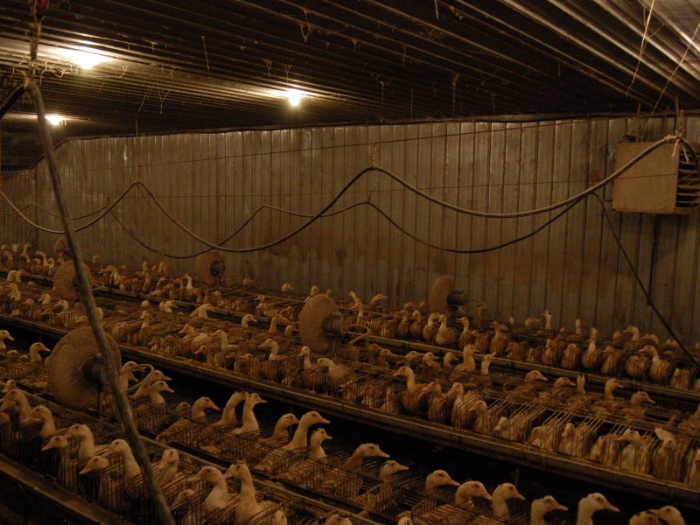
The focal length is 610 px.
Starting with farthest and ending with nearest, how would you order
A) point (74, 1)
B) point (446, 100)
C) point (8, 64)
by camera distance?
point (446, 100), point (8, 64), point (74, 1)

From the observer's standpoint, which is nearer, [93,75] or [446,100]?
[93,75]

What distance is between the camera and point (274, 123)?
13.5 metres

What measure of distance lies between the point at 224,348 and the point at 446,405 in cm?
337

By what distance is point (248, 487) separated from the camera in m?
4.39

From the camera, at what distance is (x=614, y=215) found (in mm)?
9824

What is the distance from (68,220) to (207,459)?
3785mm

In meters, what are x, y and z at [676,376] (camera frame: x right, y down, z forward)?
(3.86, 1.35, 7.45)

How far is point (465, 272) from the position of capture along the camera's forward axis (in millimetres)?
11431

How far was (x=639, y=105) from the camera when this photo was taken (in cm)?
900

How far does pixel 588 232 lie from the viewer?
1010cm

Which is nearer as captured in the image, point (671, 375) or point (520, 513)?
point (520, 513)

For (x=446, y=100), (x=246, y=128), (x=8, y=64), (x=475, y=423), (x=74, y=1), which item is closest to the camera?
(x=74, y=1)

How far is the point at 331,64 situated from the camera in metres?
7.37

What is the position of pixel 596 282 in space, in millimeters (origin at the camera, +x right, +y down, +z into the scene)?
(3949, 316, 10070)

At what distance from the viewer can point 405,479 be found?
6036mm

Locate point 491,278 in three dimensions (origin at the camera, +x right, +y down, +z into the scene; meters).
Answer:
(2.52, 0.29, 11.13)

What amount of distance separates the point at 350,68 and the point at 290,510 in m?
5.22

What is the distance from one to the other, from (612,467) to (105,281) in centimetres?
1155

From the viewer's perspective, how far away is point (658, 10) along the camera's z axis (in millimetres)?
4808

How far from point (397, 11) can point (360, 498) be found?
13.0 ft

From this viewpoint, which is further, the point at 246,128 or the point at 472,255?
the point at 246,128

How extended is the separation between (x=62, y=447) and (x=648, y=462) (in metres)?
5.12
